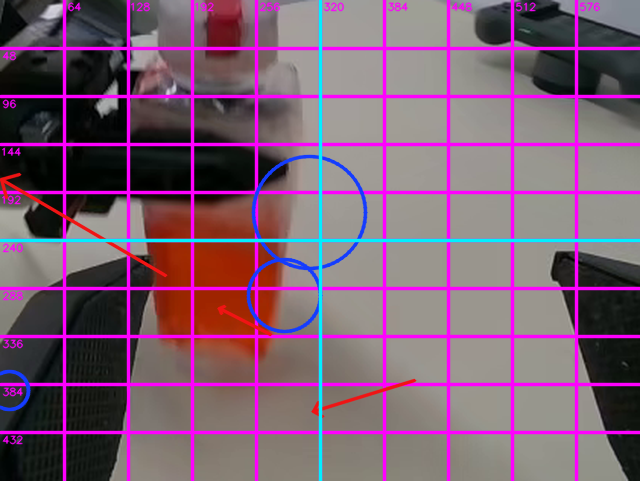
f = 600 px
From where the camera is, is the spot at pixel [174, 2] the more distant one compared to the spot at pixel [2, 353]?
Yes

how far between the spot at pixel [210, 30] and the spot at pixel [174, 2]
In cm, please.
1.6 centimeters

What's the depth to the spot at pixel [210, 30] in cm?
18.1 centimeters

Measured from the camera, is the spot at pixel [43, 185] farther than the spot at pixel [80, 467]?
Yes

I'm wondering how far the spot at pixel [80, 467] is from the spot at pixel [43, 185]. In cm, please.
16.6 centimeters

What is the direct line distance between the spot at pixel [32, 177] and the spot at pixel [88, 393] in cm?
16.2 centimeters

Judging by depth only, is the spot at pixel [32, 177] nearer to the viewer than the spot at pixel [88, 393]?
No

